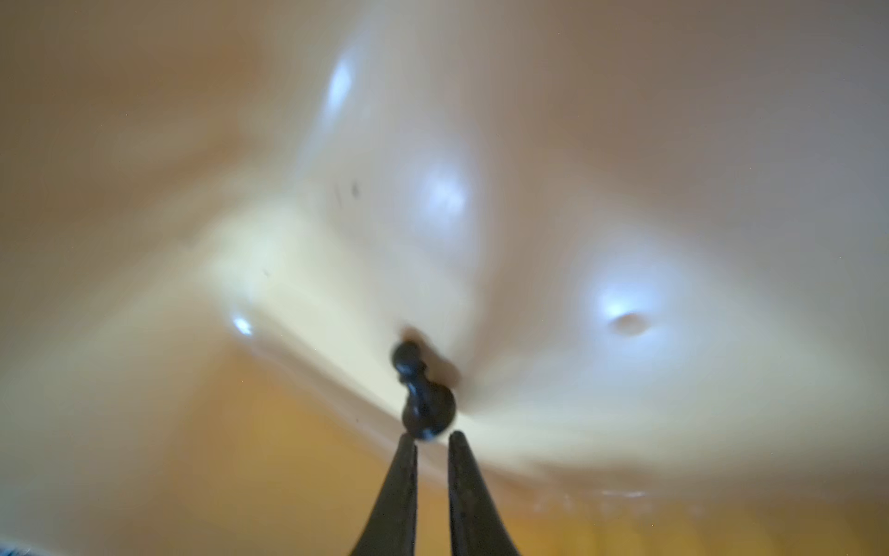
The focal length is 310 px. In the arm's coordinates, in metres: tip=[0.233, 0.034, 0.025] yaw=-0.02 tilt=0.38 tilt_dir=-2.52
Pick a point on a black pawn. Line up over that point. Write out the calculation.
Black pawn: pixel (427, 409)
Spot straight below the gripper: (437, 430)
Gap right in the picture: about -0.003 m
Gap up in the picture: about 0.007 m
Picture right, in the arm's axes = (cos(yaw), sin(yaw)) = (cos(-0.02), sin(-0.02)) = (1.000, -0.020)
Picture up, in the arm's axes = (-sin(yaw), cos(yaw)) = (0.020, 1.000)
Move = gap right * picture right + gap up * picture up = -0.003 * (1.000, -0.020) + 0.007 * (0.020, 1.000) = (-0.003, 0.007) m
Goal = tip + move = (0.233, 0.034) + (-0.003, 0.007) = (0.230, 0.041) m
Distance to move = sqrt((-0.003)^2 + 0.007^2) = 0.008 m
Already lined up (within 0.02 m)? 0.008 < 0.02, so yes
